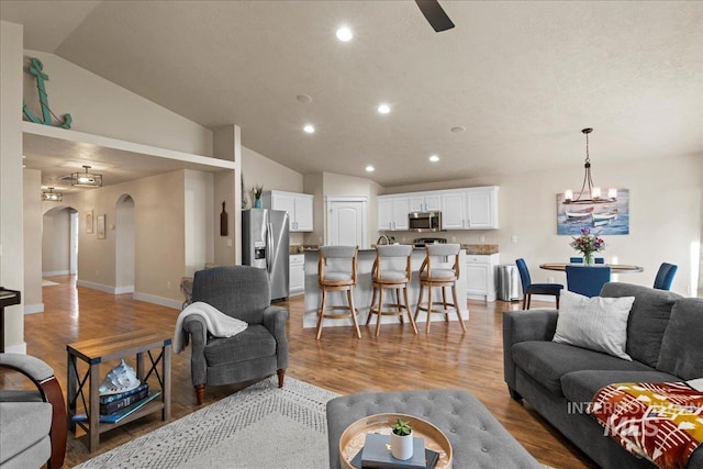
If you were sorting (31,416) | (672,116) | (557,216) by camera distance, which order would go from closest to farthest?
(31,416)
(672,116)
(557,216)

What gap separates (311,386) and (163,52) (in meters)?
4.08

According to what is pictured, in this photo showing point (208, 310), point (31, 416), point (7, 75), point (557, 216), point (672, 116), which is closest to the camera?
point (31, 416)

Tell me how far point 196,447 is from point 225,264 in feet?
13.8

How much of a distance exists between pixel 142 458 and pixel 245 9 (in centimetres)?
369

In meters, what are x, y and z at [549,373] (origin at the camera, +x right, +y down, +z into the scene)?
(1.14, 0.80, 2.06)

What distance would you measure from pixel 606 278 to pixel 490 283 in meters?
2.44

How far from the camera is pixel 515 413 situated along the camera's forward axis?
8.00ft

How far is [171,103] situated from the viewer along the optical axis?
5418mm

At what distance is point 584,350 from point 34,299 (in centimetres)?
764

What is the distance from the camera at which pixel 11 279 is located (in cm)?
364

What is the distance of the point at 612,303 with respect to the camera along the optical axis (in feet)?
7.64

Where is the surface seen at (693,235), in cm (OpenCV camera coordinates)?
(508, 2, 532)

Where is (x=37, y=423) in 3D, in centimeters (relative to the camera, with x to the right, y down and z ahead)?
(-136, 82, 155)

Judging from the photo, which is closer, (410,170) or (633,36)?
(633,36)

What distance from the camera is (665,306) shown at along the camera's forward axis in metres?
2.10

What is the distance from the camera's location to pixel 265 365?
2752 millimetres

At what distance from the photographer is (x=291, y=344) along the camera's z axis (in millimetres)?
4000

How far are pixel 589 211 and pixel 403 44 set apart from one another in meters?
4.52

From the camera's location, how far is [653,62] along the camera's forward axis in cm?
344

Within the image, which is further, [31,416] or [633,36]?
[633,36]

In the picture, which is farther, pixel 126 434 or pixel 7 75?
pixel 7 75

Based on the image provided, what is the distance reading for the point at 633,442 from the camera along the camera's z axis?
4.75 feet
